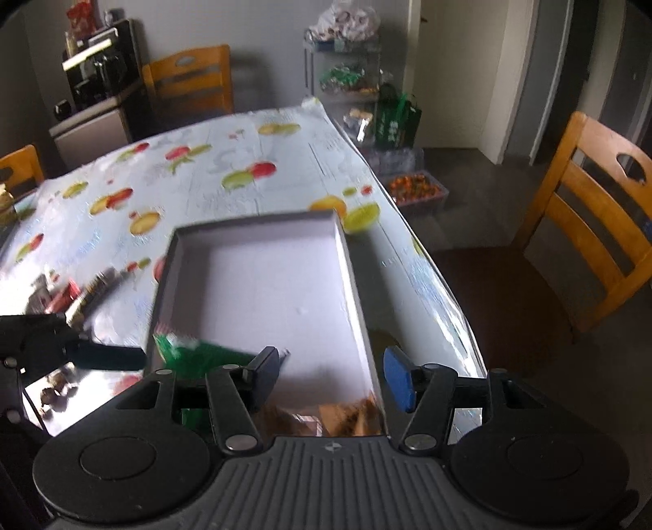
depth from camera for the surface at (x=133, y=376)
246 millimetres

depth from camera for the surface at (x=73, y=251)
364 millimetres

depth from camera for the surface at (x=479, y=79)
1596 millimetres

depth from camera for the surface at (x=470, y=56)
1443 millimetres

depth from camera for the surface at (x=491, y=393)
72 millimetres

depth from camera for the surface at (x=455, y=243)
1414 millimetres

